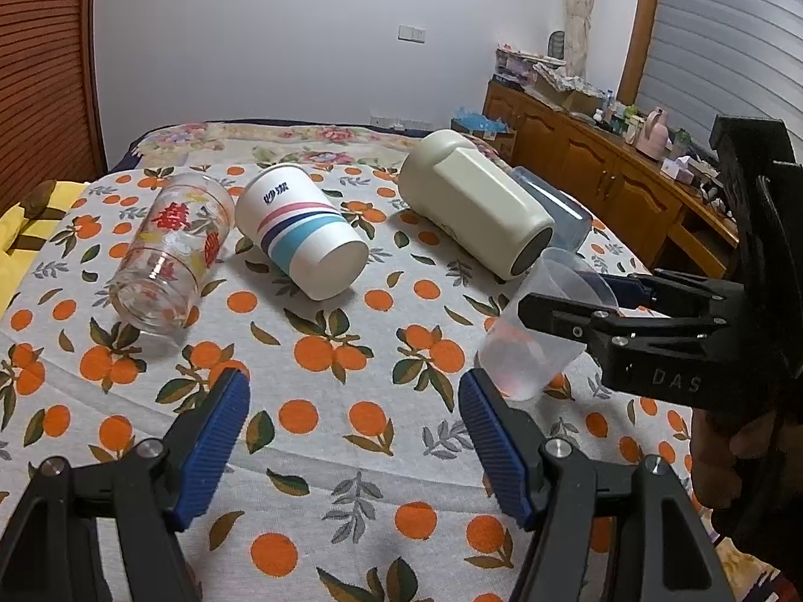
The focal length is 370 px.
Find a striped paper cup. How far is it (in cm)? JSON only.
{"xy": [284, 212], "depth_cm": 23.4}
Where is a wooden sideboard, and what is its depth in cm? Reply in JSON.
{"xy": [662, 217], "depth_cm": 102.6}
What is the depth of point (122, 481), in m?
0.058
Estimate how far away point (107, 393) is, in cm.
16.7
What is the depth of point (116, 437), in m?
0.149
